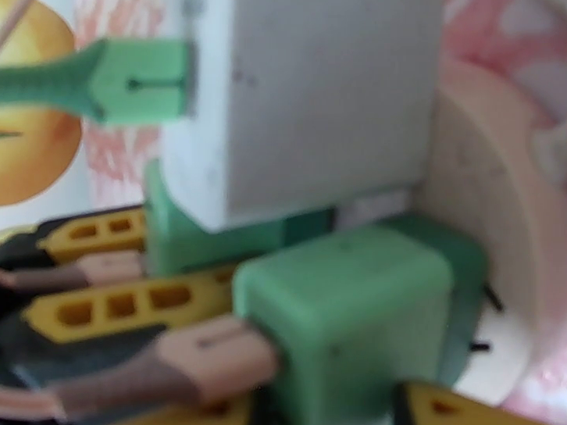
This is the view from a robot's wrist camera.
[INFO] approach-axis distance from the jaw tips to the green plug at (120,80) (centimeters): 2.3
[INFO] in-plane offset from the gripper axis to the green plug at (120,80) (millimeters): 39 left / 57 up
